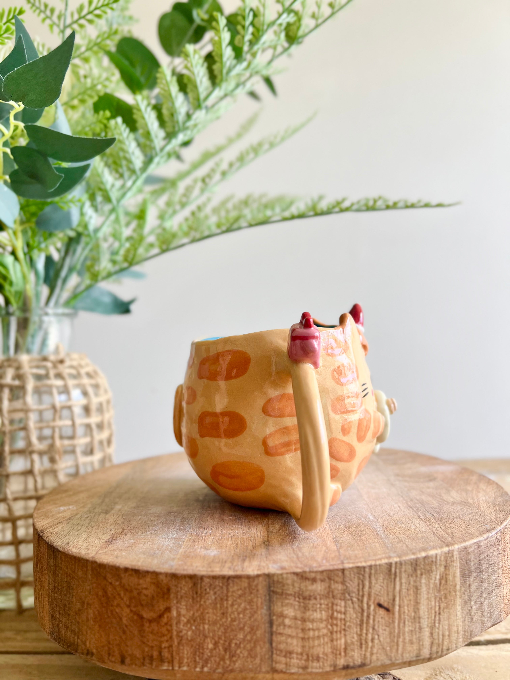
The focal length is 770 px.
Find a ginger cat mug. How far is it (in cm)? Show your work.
Location: (281, 415)
Edge pixels: (181, 445), (381, 392)
Span in pixels = √((381 - 181)² + (445 - 392)²) = 207 px
Actual span ≈ 11.2 cm
Depth = focal length × actual span / span in pixels = 770 × 11.2 / 207 = 41.7 cm
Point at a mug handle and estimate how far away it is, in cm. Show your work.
Location: (310, 424)
Edge pixels: (304, 314), (316, 528)
Span in pixels = √((316 - 304)² + (528 - 314)²) = 214 px
Actual span ≈ 10.5 cm
Depth = focal length × actual span / span in pixels = 770 × 10.5 / 214 = 37.8 cm
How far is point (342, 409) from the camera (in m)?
0.421
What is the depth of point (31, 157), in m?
0.443
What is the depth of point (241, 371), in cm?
41.9
